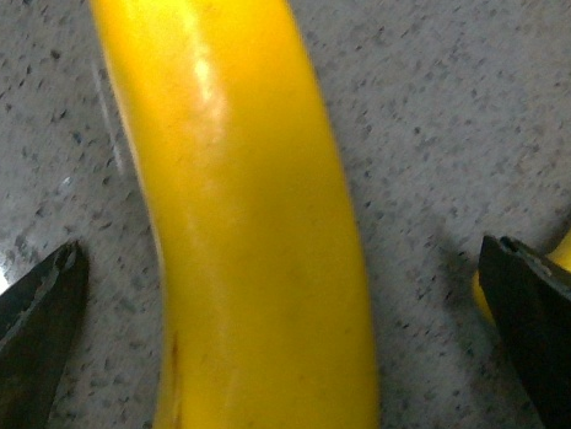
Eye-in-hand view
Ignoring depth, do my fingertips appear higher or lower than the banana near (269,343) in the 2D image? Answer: In the 2D image, the fingertips appear higher than the banana near (269,343).
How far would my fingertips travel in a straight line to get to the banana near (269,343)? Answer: My estimate: 2.6cm.
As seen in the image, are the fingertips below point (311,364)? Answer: No.
